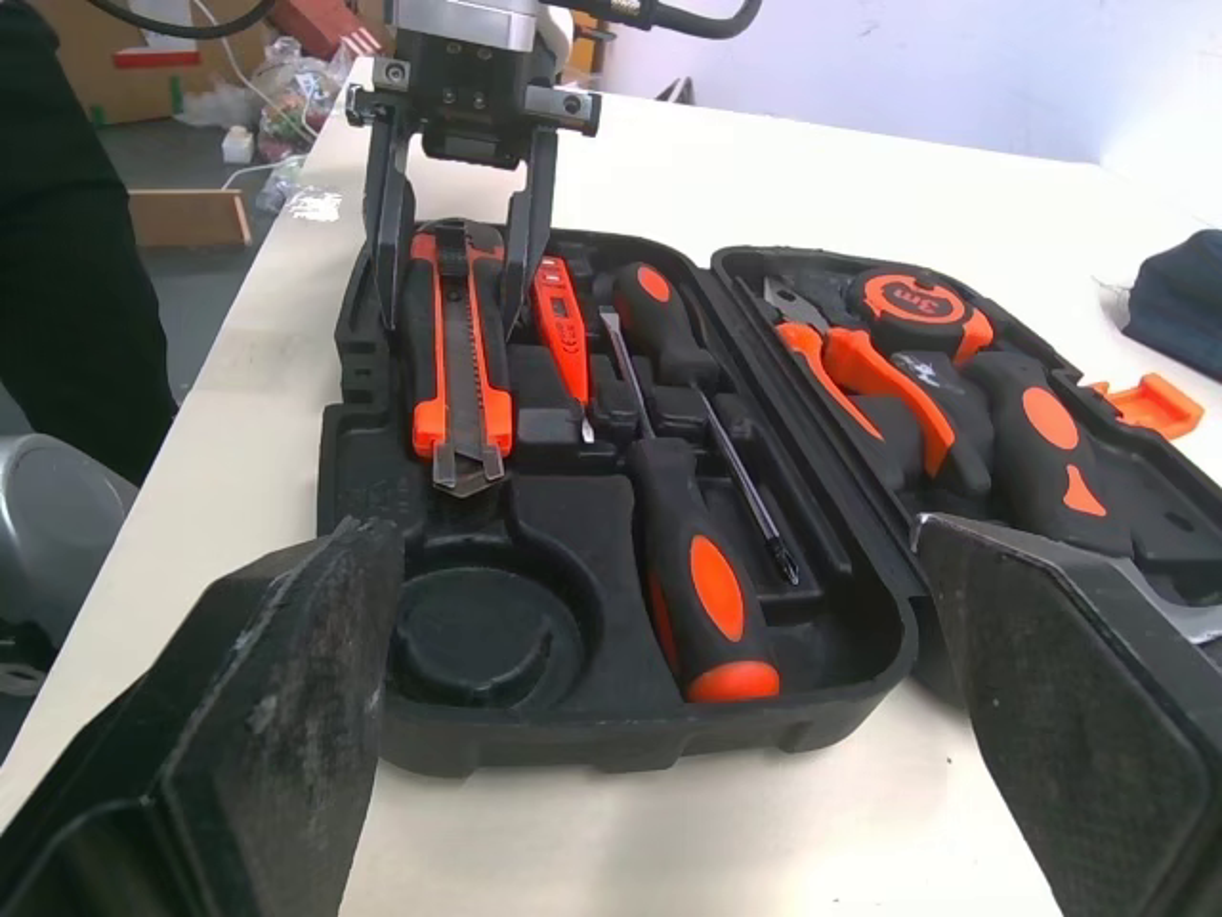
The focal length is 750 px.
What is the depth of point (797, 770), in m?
0.18
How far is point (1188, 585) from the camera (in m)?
0.23
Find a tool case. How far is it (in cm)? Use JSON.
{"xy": [527, 660], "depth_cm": 17.4}
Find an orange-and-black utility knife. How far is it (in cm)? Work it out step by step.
Position in the image: (451, 316)
Edges: (411, 362), (507, 357)
Apparent size = sqrt((507 - 411)**2 + (362 - 357)**2) = 96 px
True size ~ 3.0 cm
Distance from the camera = focal length * true size / apparent size = 750 * 3.0 / 96 = 23.4 cm
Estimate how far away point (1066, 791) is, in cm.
6.8
